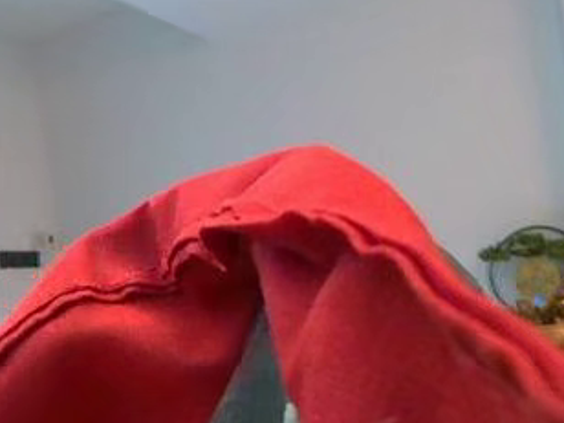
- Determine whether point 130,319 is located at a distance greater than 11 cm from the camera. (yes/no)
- No.
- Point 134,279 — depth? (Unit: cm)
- Point 134,279 sits about 9.0 cm away.
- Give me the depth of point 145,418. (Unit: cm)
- It's roughly 8.6 cm from the lens.
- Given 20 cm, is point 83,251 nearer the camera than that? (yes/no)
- Yes.
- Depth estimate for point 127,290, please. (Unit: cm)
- 8.9 cm from the camera.
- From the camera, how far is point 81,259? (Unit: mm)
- 93 mm from the camera.
